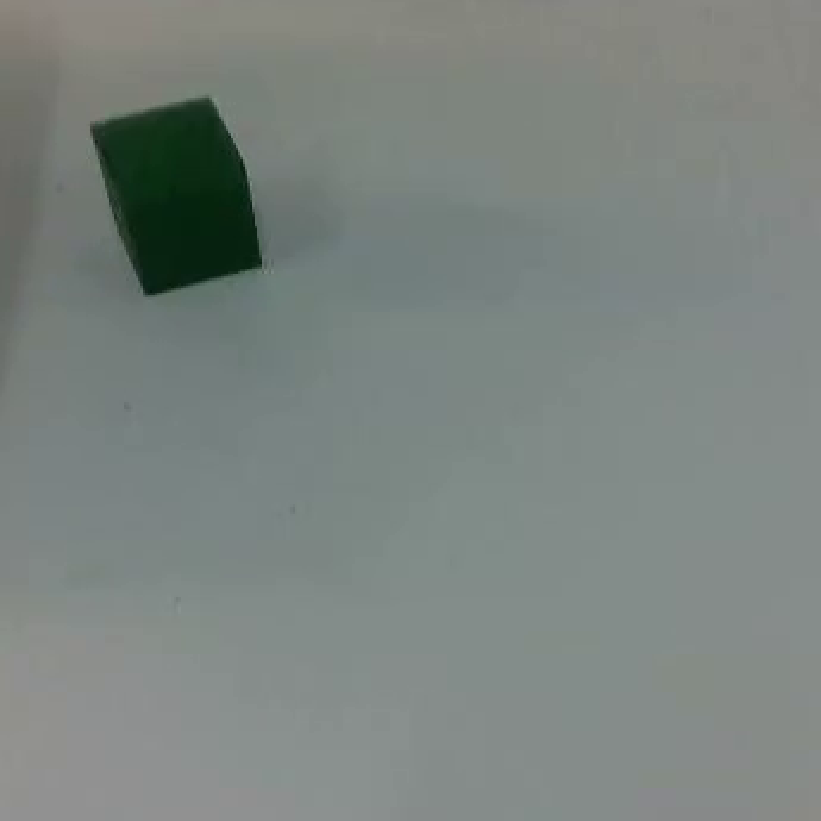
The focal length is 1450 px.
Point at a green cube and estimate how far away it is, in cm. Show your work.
Location: (174, 170)
Opposite edges: (157, 107), (201, 280)
Span in the image = √((201 − 157)² + (280 − 107)²) = 179 px
Real span ≈ 6.7 cm
Depth = focal length × real span / span in the image = 1450 × 6.7 / 179 = 54.3 cm
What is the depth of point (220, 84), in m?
0.664
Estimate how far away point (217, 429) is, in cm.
53.2
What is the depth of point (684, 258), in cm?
57.9
